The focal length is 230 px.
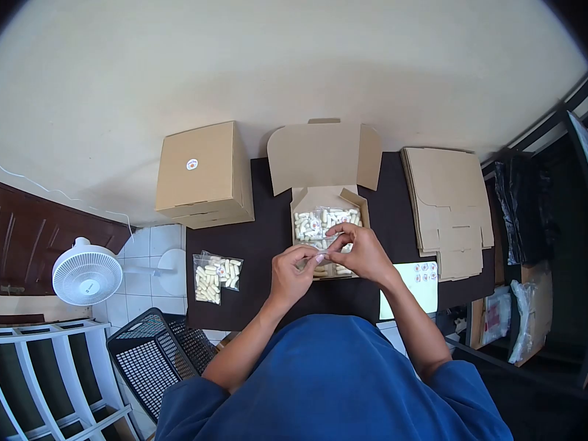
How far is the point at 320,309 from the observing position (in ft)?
1.955

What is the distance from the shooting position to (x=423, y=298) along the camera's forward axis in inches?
22.99

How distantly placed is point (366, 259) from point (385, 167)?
1.417 ft

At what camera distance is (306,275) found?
39.5 cm

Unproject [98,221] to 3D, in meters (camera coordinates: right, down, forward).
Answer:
(-1.753, -0.021, 1.460)

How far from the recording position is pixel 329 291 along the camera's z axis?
1.939ft

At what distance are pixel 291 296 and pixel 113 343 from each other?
0.842m

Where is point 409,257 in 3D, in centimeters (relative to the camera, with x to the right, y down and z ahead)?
(35.2, 10.8, 61.4)

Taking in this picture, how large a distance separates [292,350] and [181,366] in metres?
0.874

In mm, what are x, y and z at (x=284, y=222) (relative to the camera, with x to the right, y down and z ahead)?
(-29, 5, 672)

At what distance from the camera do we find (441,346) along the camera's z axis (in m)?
0.291

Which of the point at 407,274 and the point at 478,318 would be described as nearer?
the point at 407,274

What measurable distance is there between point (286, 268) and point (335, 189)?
36.2 cm

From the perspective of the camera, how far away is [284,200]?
68.2 cm

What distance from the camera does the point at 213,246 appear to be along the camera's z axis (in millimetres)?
660

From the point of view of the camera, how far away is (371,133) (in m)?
0.547

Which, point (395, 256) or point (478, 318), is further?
point (478, 318)

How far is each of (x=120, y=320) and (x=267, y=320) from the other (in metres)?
1.640

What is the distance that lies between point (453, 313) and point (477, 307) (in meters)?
0.307

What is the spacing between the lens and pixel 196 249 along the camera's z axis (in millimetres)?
650
